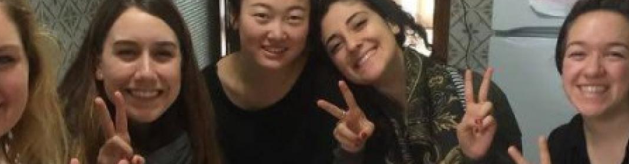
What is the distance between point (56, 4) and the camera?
2.74 m

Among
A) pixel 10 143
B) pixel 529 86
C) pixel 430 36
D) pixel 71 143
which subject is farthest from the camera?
pixel 430 36

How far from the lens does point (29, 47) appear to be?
3.72 feet

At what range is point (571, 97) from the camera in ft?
5.30

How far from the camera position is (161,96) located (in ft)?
5.18

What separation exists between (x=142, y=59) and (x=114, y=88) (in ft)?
0.28

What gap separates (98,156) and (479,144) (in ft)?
2.57

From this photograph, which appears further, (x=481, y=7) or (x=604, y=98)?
(x=481, y=7)

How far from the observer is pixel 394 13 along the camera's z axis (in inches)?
76.3

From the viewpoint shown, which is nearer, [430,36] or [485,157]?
[485,157]

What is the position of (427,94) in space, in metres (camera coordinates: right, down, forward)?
(0.26, 0.03, 1.89)

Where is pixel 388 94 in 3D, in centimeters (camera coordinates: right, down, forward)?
(18, 3, 193)

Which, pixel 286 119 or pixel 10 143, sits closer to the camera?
pixel 10 143

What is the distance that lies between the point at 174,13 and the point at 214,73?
17.8 inches

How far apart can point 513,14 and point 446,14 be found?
0.48 meters

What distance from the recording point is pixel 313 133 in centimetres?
201

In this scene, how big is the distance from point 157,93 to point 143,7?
17cm

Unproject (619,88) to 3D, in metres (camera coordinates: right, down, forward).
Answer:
(0.59, 0.01, 1.58)

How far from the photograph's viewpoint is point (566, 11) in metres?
2.89

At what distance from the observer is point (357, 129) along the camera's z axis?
5.86 ft

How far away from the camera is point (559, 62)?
5.50ft

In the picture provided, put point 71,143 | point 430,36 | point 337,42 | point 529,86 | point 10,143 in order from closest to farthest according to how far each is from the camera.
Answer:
point 10,143 → point 71,143 → point 337,42 → point 529,86 → point 430,36

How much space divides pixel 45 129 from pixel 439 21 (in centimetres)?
243
